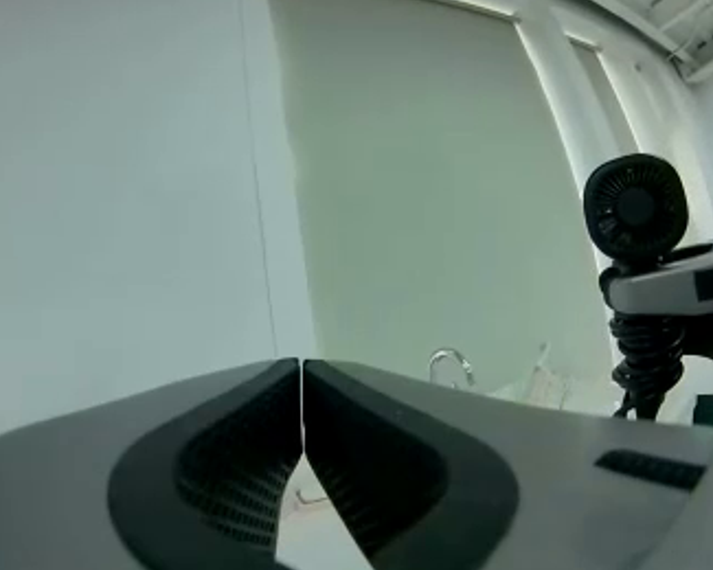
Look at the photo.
For my depth test, please say which of the surface at (472, 222) and the surface at (47, 391) is the farther object.
surface at (472, 222)

For my depth test, please say which of the surface at (437, 174) and the surface at (185, 86) is the farther object.
surface at (437, 174)

For my depth test, please say which of the surface at (312, 84) and the surface at (44, 268) is the farther object.
surface at (312, 84)

i need the depth for the surface at (189, 329)
I need it in metres. No need to be exact. Digits only.
0.69

How far apart, point to point, are the surface at (44, 268) and the surface at (185, 86) in metres? No need to be exact. Digits only.
0.59

